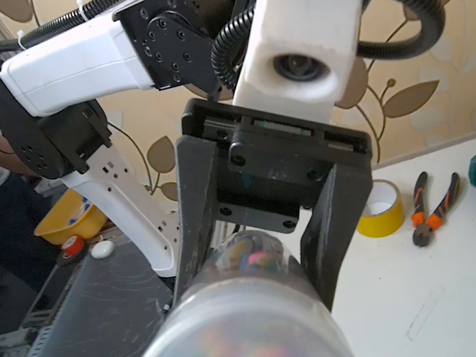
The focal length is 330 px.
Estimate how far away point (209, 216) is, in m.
0.158
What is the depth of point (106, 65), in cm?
27.3
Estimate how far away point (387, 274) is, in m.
0.522
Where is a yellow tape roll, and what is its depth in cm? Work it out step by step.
Position in the image: (383, 217)
Opposite edges: (375, 237), (394, 184)
Apparent size = sqrt((394 - 375)^2 + (237 - 184)^2) = 56 px
Actual size ≈ 9.3 cm
Depth = focal length * actual size / apparent size = 330 * 9.3 / 56 = 54.8 cm
